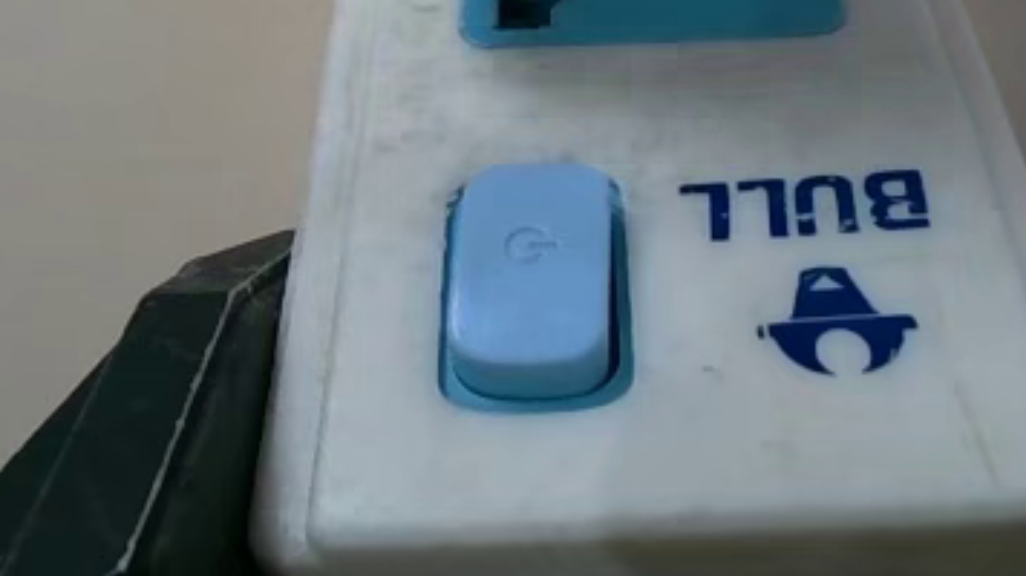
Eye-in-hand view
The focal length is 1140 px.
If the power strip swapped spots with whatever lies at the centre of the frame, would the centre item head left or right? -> right
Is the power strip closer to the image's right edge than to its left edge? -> yes
